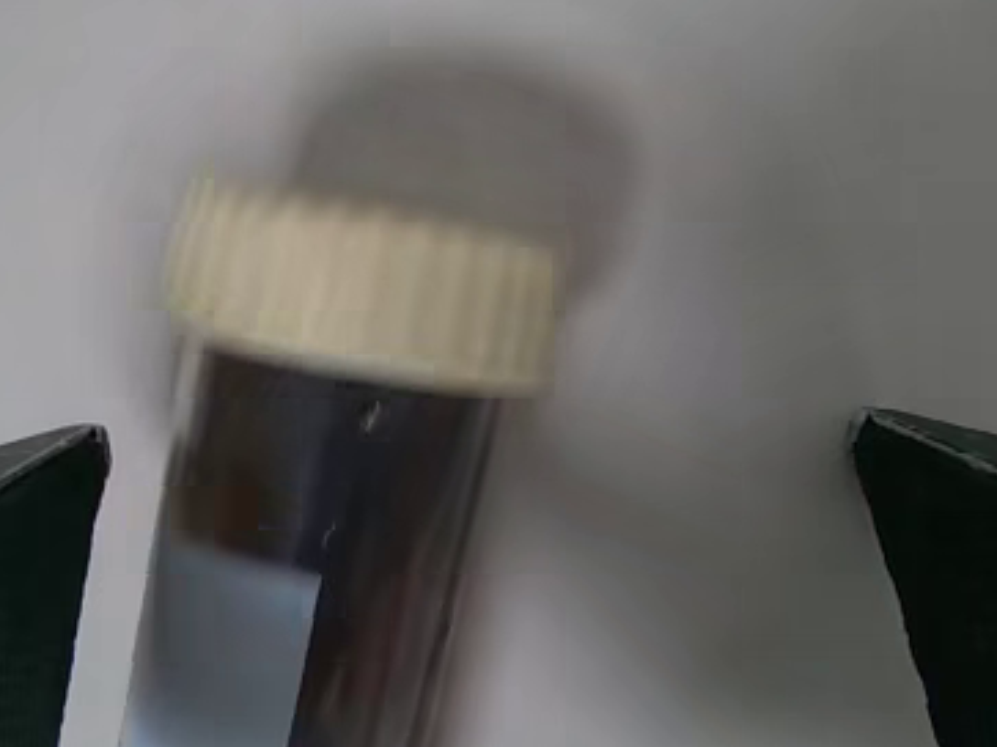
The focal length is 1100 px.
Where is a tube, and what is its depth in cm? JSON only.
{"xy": [350, 369], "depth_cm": 8.5}
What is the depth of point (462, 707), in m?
0.107
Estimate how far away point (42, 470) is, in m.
0.087
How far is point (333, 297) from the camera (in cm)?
8.5
